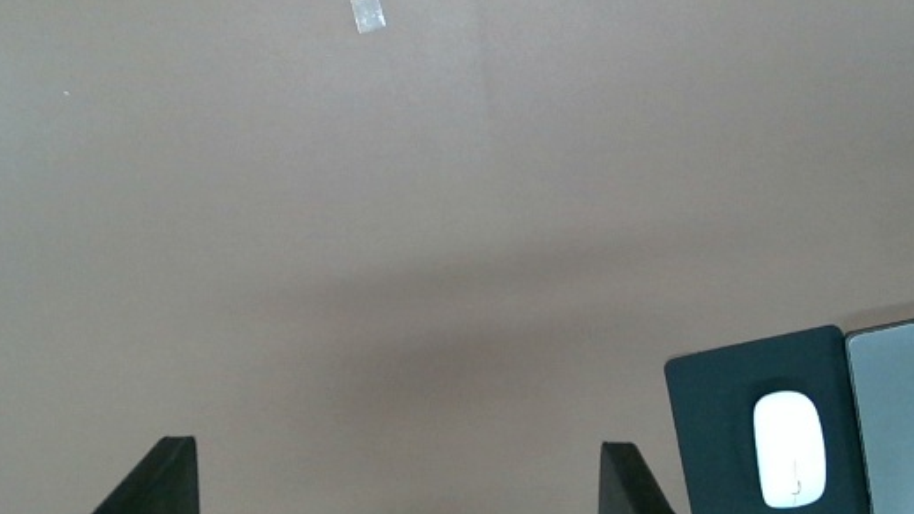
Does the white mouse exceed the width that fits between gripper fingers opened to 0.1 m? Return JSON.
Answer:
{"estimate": false}
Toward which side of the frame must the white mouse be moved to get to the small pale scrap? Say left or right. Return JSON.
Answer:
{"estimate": "left"}
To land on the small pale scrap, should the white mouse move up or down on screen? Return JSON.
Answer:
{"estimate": "up"}
